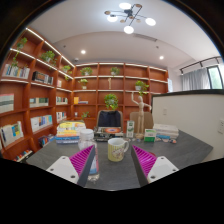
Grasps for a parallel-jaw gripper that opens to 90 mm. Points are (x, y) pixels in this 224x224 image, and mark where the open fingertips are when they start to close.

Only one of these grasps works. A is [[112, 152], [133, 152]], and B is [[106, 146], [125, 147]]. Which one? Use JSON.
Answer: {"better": "B", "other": "finger_hits_object"}

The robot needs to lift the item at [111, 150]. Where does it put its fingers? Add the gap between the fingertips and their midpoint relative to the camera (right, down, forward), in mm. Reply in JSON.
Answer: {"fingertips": [[106, 146], [125, 147]], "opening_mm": 90, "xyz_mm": [18, 167, 389]}

